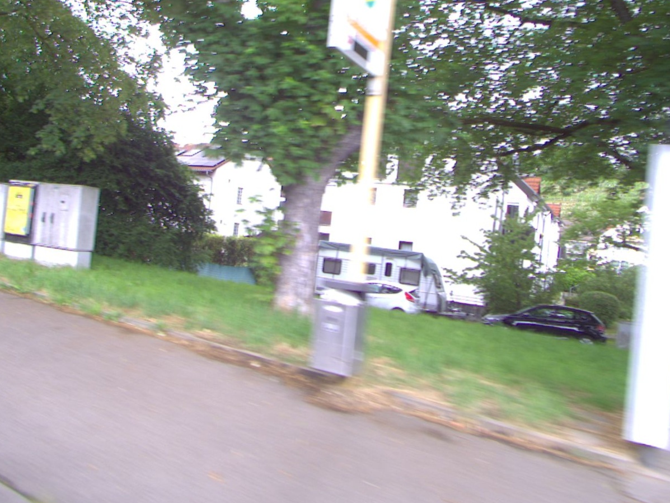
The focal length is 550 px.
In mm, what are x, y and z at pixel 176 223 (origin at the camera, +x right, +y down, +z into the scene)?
(-5521, -923, 18919)

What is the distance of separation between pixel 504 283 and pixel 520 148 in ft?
29.8

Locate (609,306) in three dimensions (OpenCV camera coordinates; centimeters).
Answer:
(1322, 254, 2736)

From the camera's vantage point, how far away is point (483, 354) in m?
7.36

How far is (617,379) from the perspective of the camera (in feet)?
22.6

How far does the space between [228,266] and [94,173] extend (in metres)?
10.6

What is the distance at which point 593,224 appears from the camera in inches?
925

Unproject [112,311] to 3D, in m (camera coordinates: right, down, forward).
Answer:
(-2.65, 0.68, 6.47)

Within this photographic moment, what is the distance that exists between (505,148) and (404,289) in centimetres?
715

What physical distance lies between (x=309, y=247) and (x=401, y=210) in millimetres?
23136

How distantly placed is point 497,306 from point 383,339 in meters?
16.1

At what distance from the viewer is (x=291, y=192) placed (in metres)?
7.49

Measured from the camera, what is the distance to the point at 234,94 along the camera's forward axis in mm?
7086

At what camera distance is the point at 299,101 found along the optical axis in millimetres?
6647

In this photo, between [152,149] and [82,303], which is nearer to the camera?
[82,303]

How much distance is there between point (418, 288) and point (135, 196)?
11.6 metres

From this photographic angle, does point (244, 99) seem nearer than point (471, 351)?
No

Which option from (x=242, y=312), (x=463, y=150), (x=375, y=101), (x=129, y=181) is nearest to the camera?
(x=375, y=101)

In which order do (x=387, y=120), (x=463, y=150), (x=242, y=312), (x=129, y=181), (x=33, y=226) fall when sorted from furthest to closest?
(x=129, y=181), (x=463, y=150), (x=33, y=226), (x=387, y=120), (x=242, y=312)

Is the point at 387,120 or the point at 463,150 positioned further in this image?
the point at 463,150

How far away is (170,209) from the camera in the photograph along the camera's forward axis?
17.5 metres

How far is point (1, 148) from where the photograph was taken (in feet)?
58.9

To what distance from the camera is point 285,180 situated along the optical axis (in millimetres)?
6645
